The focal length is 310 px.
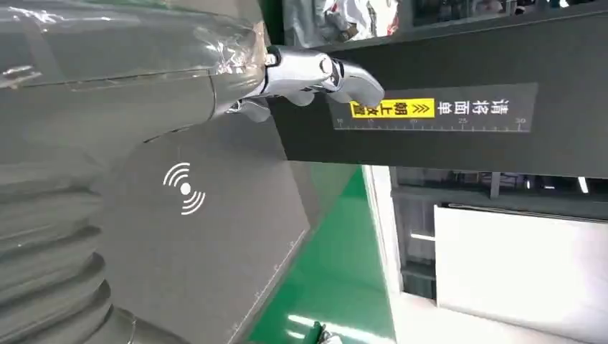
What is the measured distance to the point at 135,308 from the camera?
0.28 meters

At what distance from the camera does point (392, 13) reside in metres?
0.61

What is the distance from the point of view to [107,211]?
253mm
